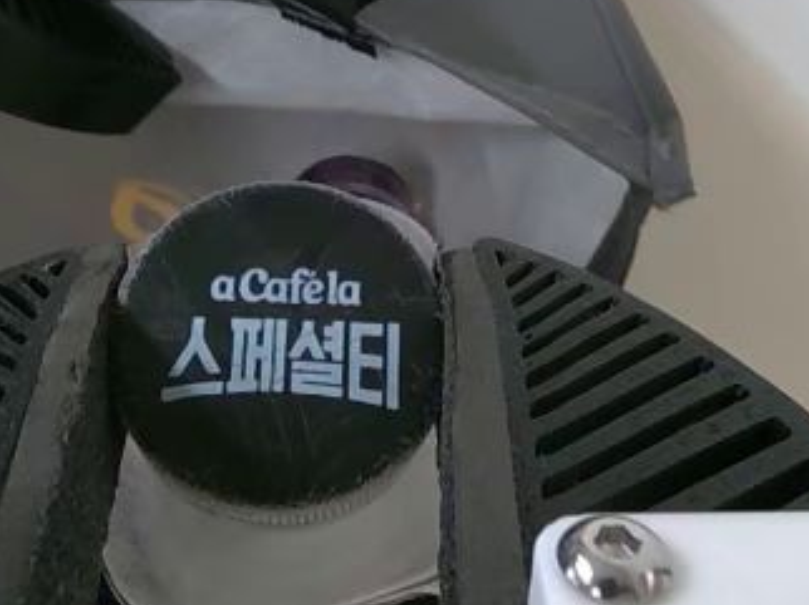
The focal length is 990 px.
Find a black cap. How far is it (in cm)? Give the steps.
Location: (277, 330)
Edges: (276, 184), (276, 508)
Size in the image = 508 - 184 = 324 px
True size ≈ 3.6 cm
Depth = focal length · true size / size in the image = 990 · 3.6 / 324 = 11.0 cm
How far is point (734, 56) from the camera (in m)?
0.548
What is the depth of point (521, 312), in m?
0.104
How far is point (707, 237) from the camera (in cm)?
48.4
